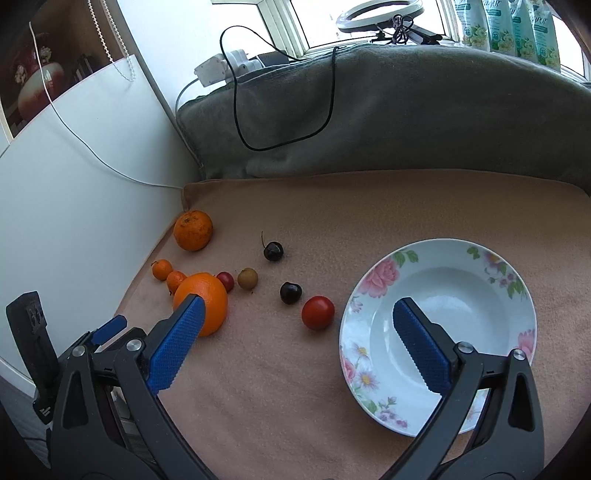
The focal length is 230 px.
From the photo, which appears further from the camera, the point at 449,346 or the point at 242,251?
the point at 242,251

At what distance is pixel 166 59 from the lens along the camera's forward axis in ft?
1.09

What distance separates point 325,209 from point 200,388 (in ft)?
0.93

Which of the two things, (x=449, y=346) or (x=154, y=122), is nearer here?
(x=449, y=346)

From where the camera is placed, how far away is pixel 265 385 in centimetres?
18.0

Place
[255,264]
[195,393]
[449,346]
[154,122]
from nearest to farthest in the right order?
[449,346]
[195,393]
[255,264]
[154,122]

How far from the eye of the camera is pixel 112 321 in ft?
0.64

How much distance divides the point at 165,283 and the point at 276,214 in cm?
22.1

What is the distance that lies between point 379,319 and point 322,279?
0.08 meters

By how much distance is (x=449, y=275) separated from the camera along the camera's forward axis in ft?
0.60

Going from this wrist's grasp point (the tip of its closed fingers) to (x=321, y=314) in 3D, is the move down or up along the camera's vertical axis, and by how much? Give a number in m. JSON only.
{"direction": "down", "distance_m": 0.037}

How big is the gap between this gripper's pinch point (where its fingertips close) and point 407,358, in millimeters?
118

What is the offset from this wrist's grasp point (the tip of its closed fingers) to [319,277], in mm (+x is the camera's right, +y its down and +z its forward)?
(24, 12, 122)

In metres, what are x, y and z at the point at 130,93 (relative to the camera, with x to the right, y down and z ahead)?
(-0.330, -0.278, 0.296)

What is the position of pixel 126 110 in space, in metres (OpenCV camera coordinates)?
(-0.331, -0.239, 0.300)

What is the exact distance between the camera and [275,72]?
0.833 ft

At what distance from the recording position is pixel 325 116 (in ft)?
0.92

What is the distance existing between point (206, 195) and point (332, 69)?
0.35m

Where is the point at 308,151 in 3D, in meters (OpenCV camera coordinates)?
(0.018, -0.122, 0.327)

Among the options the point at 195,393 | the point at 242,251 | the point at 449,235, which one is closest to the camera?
the point at 195,393

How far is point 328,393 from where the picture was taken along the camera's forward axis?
0.523ft

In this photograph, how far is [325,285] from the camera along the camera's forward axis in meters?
0.24

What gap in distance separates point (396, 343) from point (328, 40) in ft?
3.69

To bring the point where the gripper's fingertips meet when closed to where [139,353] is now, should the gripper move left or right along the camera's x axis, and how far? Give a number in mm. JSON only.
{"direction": "left", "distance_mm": 57}

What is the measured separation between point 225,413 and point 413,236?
28.1 centimetres

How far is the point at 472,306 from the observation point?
6.23 inches

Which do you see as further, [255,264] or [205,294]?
[255,264]
